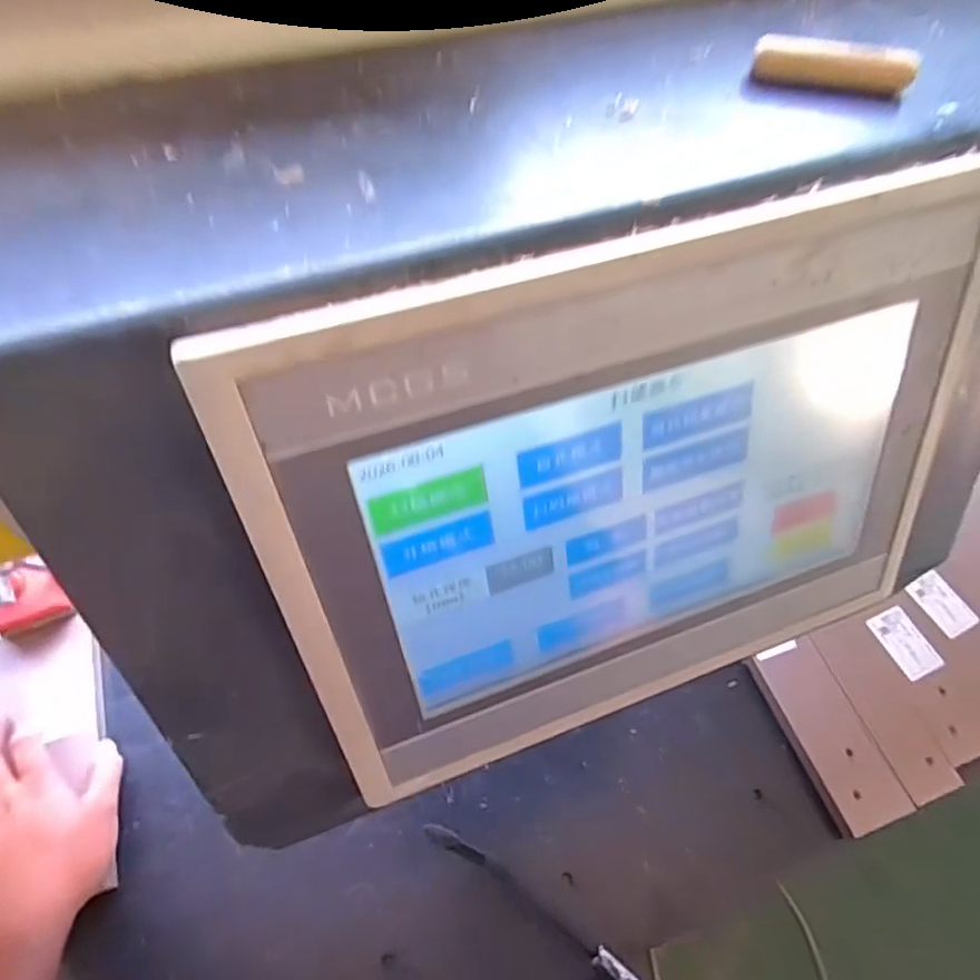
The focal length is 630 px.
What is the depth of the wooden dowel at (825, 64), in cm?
15.6
